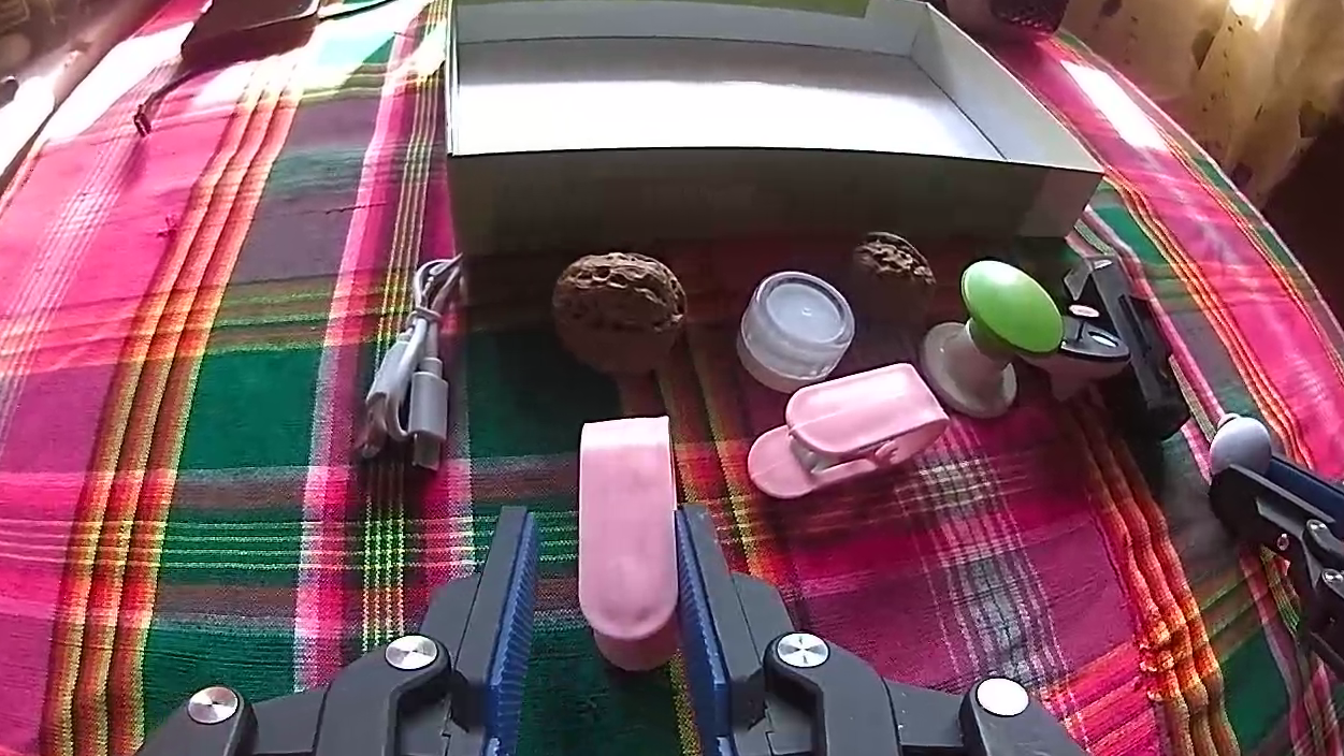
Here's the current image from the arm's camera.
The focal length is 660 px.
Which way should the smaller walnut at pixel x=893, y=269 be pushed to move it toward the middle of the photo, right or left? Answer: left
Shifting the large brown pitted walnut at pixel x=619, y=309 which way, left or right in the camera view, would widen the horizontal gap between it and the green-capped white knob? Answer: left
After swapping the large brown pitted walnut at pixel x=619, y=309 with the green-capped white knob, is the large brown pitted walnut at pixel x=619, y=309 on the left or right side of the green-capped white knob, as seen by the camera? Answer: right
